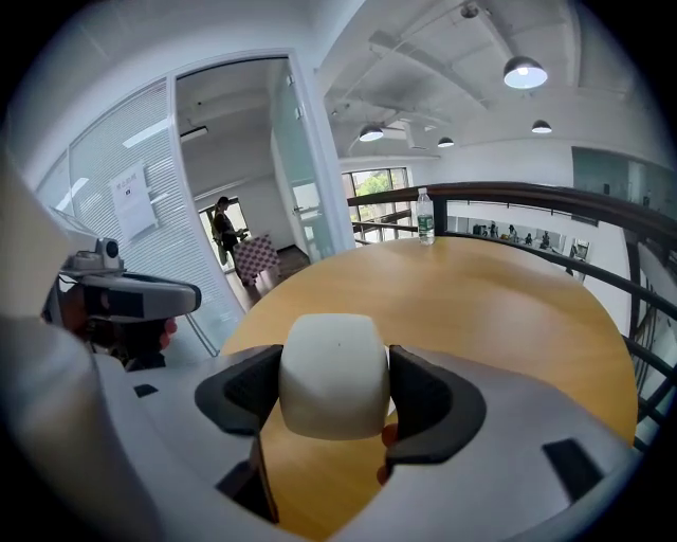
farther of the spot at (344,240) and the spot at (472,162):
spot at (472,162)
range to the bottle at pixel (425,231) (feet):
2
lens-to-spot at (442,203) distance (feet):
2
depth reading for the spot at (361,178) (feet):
15
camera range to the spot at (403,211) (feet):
18
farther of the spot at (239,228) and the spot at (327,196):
spot at (239,228)
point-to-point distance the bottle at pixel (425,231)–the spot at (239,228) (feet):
14
